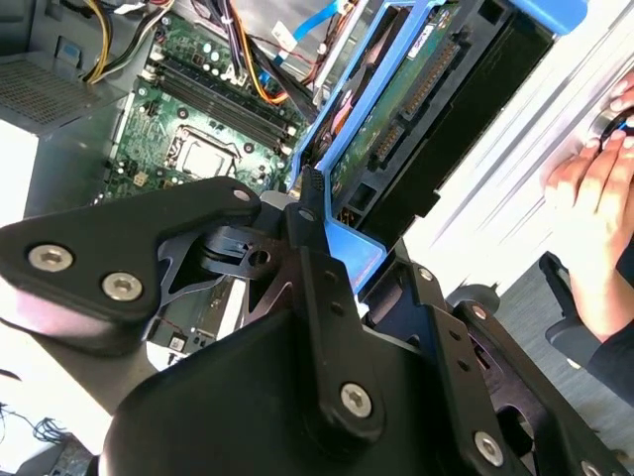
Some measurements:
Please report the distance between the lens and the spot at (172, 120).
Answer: Depth: 0.406 metres.
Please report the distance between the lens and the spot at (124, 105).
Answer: Depth: 0.408 metres.
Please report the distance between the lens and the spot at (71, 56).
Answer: Depth: 0.385 metres.
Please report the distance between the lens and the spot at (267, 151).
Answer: Depth: 0.421 metres.
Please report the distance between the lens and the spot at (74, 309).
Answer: Depth: 0.062 metres.
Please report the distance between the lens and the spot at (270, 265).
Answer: Depth: 0.112 metres.
